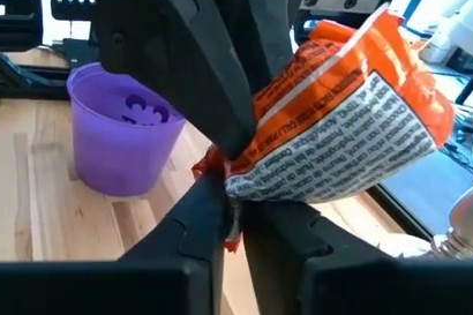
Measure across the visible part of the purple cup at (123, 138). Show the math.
Actual span ≈ 12.0 cm
Edge pixels: (71, 114), (166, 159)
Span in the image = √((166 - 71)² + (159 - 114)²) = 105 px
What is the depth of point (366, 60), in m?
0.080
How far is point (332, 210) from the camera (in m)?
0.544
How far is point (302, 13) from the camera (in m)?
0.165
